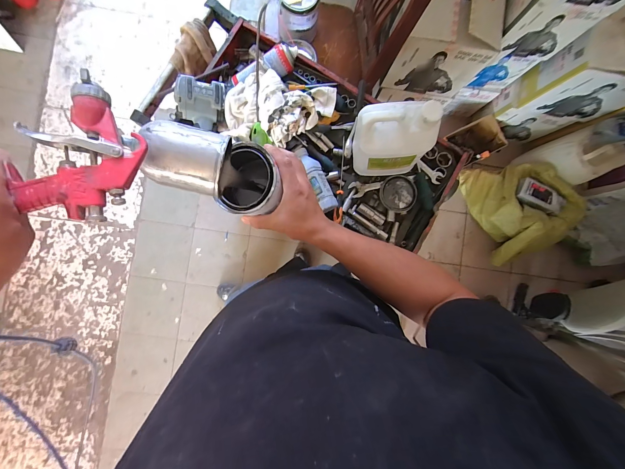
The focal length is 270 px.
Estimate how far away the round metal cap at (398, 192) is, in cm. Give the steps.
Endpoints: (398, 175), (398, 213)
True size: about 10.2 cm
Apparent size = 213 - 175 = 38 px
Depth = focal length * true size / apparent size = 270 * 10.2 / 38 = 72.5 cm
